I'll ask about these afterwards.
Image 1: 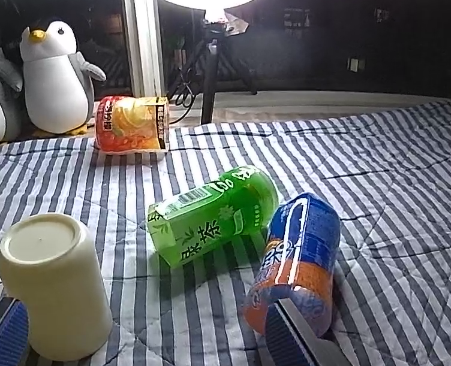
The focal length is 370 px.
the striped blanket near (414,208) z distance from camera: 42.6cm
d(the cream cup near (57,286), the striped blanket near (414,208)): 41.0cm
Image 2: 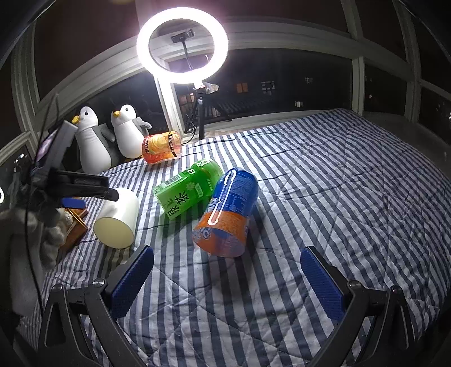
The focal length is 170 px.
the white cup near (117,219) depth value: 22.6cm
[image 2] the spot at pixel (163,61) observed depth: 43.3cm
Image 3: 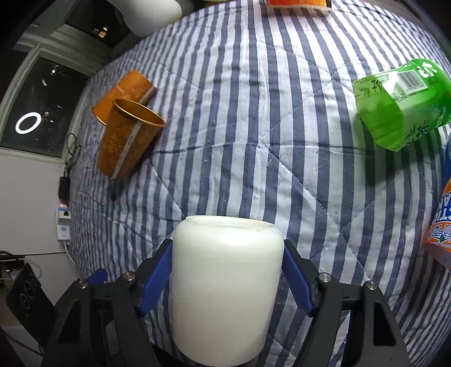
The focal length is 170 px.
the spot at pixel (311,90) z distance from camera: 12.8cm
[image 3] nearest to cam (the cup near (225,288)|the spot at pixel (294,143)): The cup near (225,288)
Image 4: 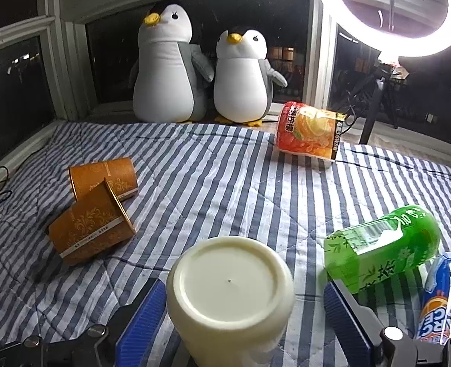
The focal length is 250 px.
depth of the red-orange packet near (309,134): 34.6cm
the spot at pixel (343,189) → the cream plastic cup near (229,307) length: 27.7cm
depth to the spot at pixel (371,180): 34.0cm
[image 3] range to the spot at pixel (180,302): 8.6cm
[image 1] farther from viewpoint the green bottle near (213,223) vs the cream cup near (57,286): The green bottle
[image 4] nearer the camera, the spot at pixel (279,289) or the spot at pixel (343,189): The spot at pixel (279,289)
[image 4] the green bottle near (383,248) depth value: 17.1cm
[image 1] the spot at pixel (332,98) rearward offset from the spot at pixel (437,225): 36.9cm
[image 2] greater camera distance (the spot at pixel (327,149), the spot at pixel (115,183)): The spot at pixel (115,183)
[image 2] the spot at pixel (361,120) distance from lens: 42.9cm
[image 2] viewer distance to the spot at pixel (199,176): 28.5cm
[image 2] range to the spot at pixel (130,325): 15.1cm
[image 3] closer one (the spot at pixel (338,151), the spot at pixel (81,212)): The spot at pixel (338,151)
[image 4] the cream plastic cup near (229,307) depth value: 10.8cm
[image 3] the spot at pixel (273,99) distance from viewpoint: 14.3cm
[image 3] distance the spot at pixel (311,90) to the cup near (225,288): 17.4cm
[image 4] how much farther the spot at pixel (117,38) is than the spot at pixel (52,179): 19.7cm
